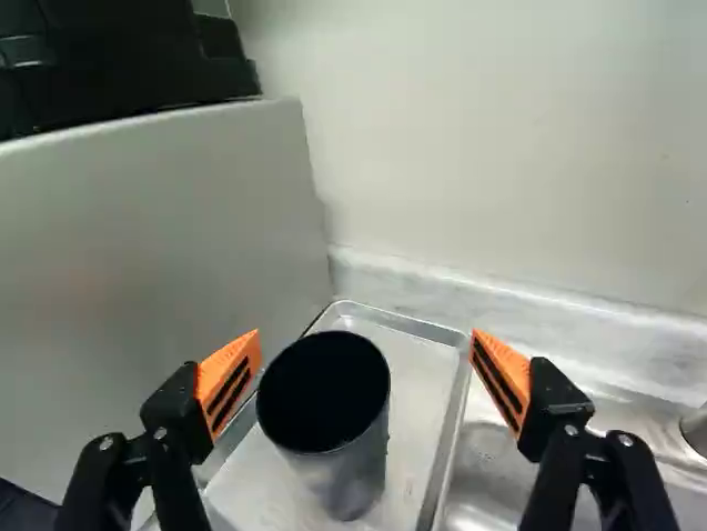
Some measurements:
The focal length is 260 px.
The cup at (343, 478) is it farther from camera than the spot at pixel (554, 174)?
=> No.
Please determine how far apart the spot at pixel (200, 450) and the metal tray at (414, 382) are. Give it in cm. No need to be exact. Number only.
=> 29
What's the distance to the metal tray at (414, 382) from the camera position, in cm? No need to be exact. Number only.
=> 35
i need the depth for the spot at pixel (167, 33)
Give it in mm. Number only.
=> 209
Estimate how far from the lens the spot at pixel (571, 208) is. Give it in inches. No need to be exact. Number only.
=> 11
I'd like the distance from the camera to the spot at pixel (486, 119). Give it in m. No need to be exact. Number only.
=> 0.29
